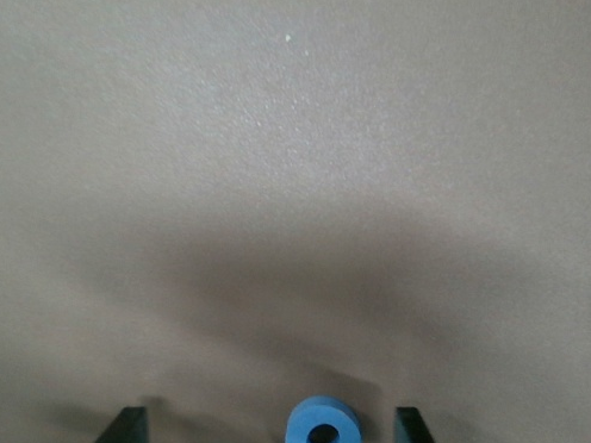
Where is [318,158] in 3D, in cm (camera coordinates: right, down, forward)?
(0.8, -2.0, 15.0)

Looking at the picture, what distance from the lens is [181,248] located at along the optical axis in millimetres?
154

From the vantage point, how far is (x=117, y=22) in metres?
0.15

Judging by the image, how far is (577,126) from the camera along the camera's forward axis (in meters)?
0.15

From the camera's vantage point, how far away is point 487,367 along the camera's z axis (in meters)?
0.15

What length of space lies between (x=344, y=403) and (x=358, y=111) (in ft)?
0.32

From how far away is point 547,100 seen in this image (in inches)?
5.79

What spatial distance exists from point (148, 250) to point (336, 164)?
0.07 meters

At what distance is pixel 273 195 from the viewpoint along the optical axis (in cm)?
15.2

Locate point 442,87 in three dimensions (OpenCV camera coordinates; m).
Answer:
(0.047, -0.042, 0.148)

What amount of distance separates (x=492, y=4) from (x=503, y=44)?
0.042 ft

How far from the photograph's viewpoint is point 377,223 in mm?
151

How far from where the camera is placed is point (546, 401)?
0.500 feet

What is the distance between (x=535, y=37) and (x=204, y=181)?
0.11m

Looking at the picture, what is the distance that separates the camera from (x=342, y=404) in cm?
15.4

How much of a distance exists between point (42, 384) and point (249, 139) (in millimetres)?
111

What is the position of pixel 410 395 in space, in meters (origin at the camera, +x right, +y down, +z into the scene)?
(0.039, 0.060, 0.154)

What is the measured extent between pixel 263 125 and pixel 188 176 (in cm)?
3.0
